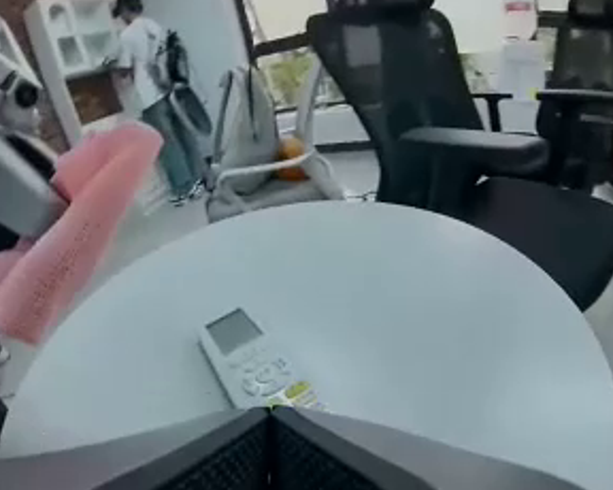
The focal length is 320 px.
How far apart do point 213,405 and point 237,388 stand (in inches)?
0.94

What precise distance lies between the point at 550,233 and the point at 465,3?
2.703 m

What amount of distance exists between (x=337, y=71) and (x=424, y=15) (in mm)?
376

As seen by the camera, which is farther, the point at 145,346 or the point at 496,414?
the point at 145,346

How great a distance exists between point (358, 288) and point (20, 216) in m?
0.253

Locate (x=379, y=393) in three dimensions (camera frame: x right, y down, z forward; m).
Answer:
(0.049, 0.095, 0.195)

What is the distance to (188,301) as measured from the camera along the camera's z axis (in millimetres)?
305

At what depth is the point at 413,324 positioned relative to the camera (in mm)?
239

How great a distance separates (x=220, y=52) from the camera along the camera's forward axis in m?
2.754

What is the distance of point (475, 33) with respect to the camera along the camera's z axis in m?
2.357

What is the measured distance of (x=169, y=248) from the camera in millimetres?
407

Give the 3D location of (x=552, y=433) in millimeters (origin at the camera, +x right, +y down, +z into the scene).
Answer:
(142, 105, 144)

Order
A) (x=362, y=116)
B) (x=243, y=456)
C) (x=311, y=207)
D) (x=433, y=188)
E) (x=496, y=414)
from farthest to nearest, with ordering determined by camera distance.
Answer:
(x=362, y=116) → (x=433, y=188) → (x=311, y=207) → (x=496, y=414) → (x=243, y=456)

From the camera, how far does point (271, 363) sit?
21.5cm

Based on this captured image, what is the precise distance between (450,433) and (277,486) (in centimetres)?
11.8

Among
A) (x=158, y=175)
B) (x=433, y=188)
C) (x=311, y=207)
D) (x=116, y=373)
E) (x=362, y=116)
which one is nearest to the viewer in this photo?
(x=116, y=373)

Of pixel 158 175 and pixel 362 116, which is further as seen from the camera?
pixel 158 175

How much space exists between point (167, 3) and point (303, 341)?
362.0cm

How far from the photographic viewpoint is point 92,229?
120 millimetres

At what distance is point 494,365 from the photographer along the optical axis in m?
0.192

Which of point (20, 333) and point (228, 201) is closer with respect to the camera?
point (20, 333)

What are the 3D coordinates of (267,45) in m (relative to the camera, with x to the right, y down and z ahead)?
(-0.367, -2.012, 2.928)

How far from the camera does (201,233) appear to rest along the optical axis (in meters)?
0.427
